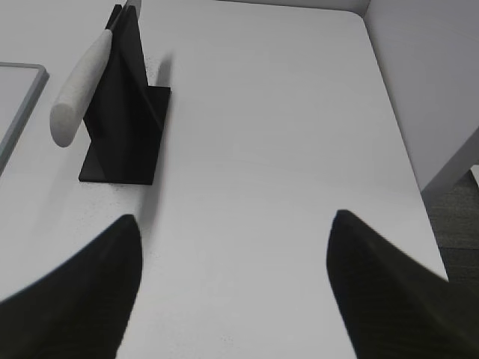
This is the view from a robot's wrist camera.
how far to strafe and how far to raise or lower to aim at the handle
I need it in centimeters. left: 11.6; up: 0.7
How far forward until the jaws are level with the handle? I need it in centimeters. 17.5
